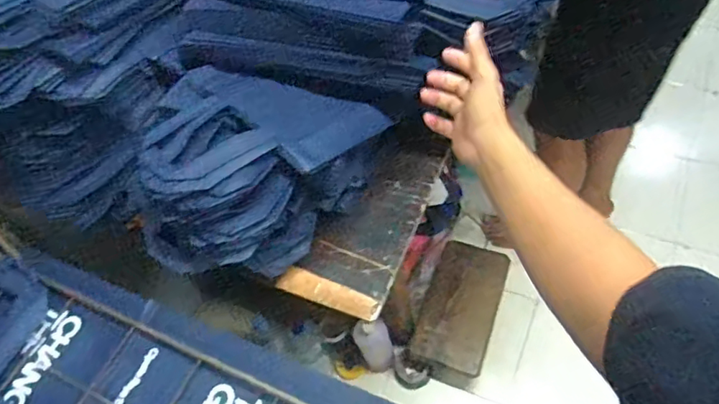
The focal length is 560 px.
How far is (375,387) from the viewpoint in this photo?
1.47 metres

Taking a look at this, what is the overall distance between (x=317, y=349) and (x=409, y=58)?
81.5 cm

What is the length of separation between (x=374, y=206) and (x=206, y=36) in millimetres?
348

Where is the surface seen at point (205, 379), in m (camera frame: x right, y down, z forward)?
(-0.174, 0.202, 0.631)

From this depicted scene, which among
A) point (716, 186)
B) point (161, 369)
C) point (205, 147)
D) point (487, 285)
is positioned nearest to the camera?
point (161, 369)

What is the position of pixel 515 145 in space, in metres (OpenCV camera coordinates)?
(0.145, -0.053, 0.523)

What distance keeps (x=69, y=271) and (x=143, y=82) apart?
0.922 feet

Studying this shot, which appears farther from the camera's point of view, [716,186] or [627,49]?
[716,186]

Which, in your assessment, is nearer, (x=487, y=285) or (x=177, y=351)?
(x=177, y=351)

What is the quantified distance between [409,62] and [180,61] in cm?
33.2

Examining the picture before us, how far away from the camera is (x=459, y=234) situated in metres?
1.34

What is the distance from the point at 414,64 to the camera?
0.74 m

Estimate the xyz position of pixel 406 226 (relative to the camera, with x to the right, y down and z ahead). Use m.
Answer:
(0.070, 0.036, 0.830)

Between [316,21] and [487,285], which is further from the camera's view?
[487,285]

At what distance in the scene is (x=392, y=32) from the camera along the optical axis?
734mm

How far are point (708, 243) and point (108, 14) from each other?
6.498ft

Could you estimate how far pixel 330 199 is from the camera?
2.621 feet

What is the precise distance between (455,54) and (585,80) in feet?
2.42

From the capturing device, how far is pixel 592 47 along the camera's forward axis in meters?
1.17

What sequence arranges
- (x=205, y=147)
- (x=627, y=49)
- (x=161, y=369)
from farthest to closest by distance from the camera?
(x=627, y=49) > (x=205, y=147) > (x=161, y=369)

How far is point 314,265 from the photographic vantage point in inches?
31.81

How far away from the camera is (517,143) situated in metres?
0.52

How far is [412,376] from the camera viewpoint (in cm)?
145.5
